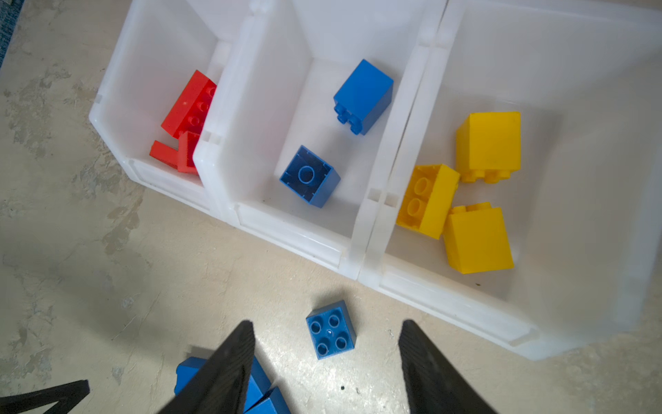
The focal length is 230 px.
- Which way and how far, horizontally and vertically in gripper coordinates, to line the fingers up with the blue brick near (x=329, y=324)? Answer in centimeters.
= 0.4 right, then 7.8 down
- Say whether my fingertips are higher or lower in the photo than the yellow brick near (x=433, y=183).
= lower
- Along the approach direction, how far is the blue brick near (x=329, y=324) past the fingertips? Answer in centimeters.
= 6.5
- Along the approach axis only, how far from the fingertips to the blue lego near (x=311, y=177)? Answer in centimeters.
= 11.6
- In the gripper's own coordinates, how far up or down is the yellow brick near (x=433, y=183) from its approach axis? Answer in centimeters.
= 2.4 up
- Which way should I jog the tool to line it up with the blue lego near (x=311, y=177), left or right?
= left
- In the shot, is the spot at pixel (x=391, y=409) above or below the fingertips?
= below
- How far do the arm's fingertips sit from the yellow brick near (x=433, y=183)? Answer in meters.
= 0.125
